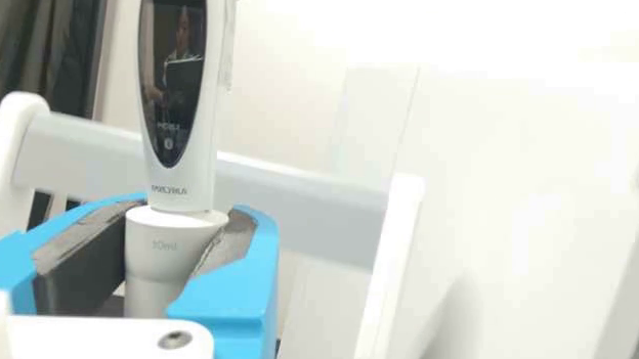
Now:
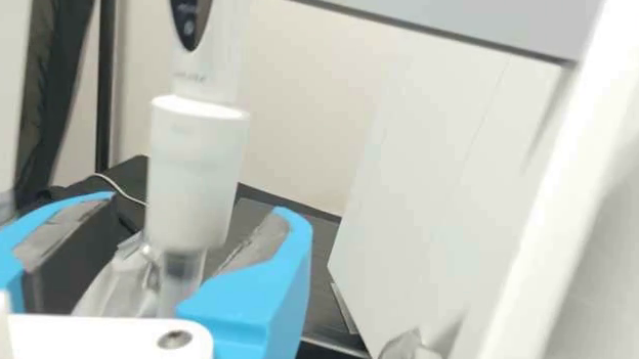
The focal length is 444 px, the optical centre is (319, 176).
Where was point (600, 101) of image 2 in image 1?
[381, 298]
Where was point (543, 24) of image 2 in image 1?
[348, 249]
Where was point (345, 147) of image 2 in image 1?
[295, 273]
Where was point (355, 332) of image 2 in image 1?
out of view
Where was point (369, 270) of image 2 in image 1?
out of view
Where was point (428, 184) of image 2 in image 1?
[335, 327]
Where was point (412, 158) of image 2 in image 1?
[324, 303]
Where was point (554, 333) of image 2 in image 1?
out of view
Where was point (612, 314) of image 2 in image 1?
out of view
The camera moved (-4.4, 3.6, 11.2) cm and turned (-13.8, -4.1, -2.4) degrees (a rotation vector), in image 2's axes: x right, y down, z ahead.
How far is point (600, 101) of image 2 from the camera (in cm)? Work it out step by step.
In image 1: (381, 298)
Lens distortion: small
Without the rotation = (381, 298) rotated by (13.8, 4.1, 2.4) degrees = (408, 192)
Disparity in x = 408 - 600 = -192 px
Pixels from centre = 408 - 319 = 89 px
Depth = (focal length × move right - pixels from centre × move ahead) / disparity = (444 × (-4.4) - 89 × 11.2) / (-192) = (-1953.6 - 996.8) / (-192) = -2950.4 / (-192) = 15.4 cm
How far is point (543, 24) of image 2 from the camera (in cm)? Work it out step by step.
In image 1: (348, 249)
Lens distortion: small
Without the rotation = (348, 249) rotated by (13.8, 4.1, 2.4) degrees = (379, 143)
Disparity in x = 379 - 543 = -164 px
Pixels from centre = 379 - 319 = 60 px
Depth = (focal length × move right - pixels from centre × move ahead) / disparity = (444 × (-4.4) - 60 × 11.2) / (-164) = (-1953.6 - 672) / (-164) = -2625.6 / (-164) = 16.0 cm
